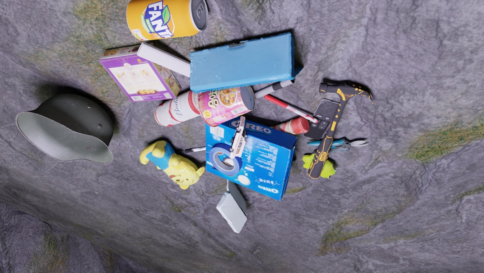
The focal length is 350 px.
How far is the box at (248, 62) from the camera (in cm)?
73.9
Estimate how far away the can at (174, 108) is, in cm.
89.3
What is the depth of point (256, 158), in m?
0.899
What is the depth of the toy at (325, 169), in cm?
97.9
